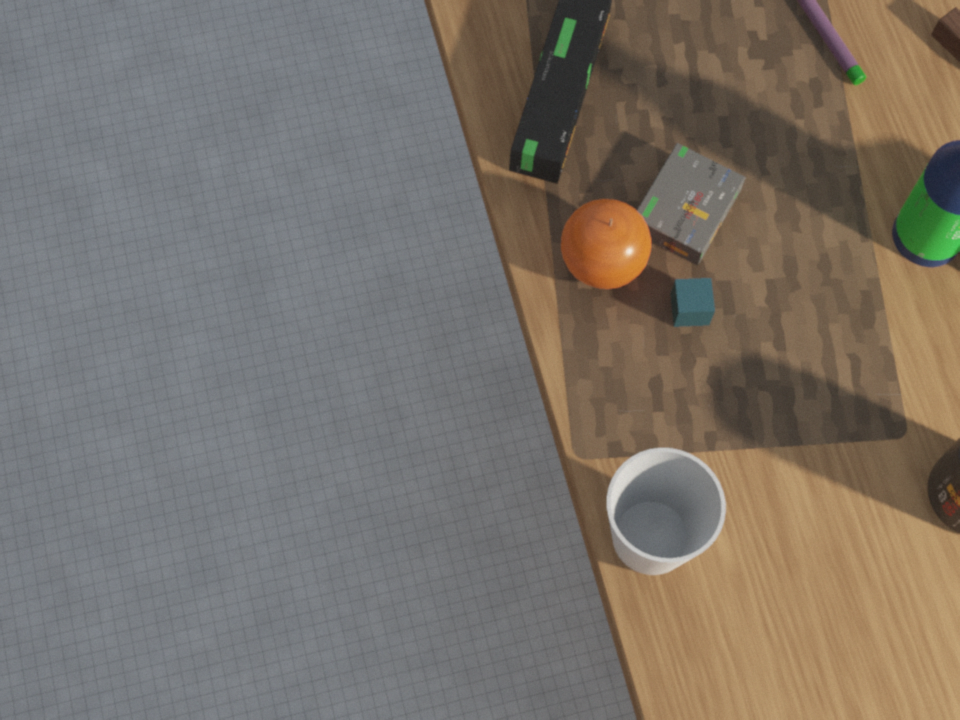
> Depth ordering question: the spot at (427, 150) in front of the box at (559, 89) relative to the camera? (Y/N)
N
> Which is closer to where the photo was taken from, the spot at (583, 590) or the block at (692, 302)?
The block at (692, 302)
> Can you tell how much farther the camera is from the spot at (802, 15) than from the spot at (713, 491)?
About 0.26 meters
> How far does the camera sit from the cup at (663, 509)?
About 1.30 meters
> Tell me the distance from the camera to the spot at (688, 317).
About 1.35 meters
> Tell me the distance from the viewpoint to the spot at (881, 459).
About 1.33 meters
